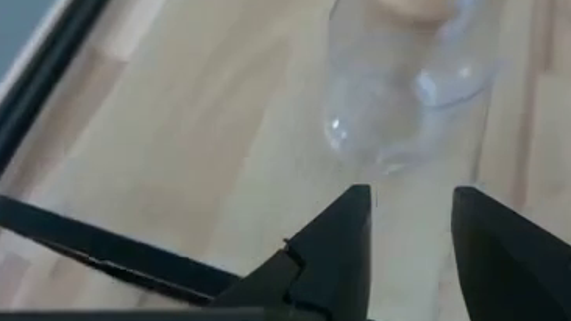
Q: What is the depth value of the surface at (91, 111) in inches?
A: 17.4 in.
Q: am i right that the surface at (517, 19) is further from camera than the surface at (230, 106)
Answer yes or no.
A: Yes.
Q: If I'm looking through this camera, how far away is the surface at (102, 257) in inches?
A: 8.7 in.
